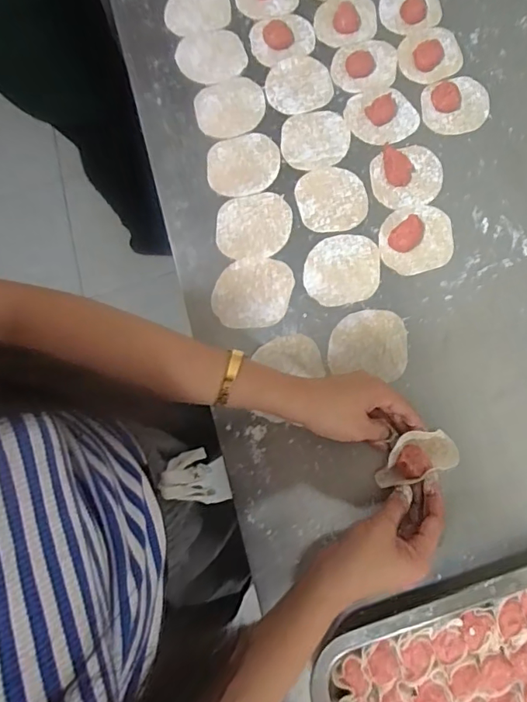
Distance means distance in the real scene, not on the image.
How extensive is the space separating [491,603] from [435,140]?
0.493 meters

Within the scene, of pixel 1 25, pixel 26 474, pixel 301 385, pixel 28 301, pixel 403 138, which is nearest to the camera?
pixel 26 474

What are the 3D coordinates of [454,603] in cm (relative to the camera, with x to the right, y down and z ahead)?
(16.7, 20.8, 42.1)

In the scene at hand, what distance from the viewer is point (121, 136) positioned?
103.9 centimetres

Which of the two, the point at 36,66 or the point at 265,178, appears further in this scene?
the point at 36,66

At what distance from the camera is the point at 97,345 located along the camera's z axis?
385mm

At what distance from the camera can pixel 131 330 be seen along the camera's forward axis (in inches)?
15.56

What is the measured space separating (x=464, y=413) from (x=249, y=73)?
0.493 meters

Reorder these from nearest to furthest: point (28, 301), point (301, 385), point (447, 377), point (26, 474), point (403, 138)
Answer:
point (26, 474), point (28, 301), point (301, 385), point (447, 377), point (403, 138)

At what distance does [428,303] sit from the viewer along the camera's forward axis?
1.678ft

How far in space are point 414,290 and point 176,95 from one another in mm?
392

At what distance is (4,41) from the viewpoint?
0.931 meters

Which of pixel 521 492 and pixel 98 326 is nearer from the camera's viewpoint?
pixel 98 326

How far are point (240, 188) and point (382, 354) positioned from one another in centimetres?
25.9

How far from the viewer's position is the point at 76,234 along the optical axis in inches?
57.80

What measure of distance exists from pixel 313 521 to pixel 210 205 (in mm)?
364

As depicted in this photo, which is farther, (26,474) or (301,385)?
(301,385)

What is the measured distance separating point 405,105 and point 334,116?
0.092 m

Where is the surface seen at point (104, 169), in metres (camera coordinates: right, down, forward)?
(-0.327, -0.409, 1.105)

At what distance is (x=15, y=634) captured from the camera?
215 millimetres

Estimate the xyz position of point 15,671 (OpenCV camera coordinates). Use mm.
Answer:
(-82, 109, 211)

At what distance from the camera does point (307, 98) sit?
1.928 feet

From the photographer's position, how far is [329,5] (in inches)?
23.57
